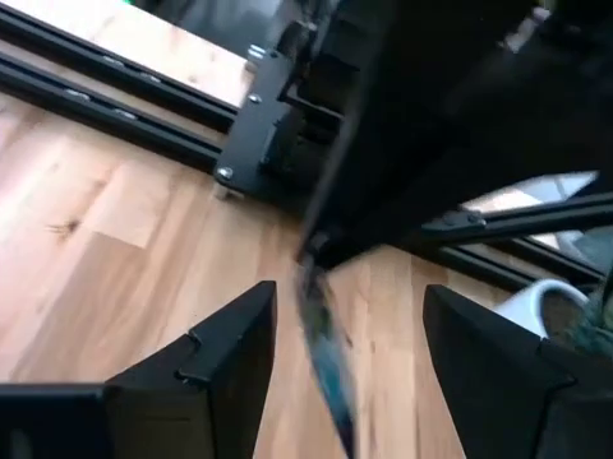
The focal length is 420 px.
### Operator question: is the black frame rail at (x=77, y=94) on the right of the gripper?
No.

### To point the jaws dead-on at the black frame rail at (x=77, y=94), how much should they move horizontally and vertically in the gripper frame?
Left: 19.8 cm / up: 4.8 cm.

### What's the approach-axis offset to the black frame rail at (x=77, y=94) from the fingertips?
23.3 cm.

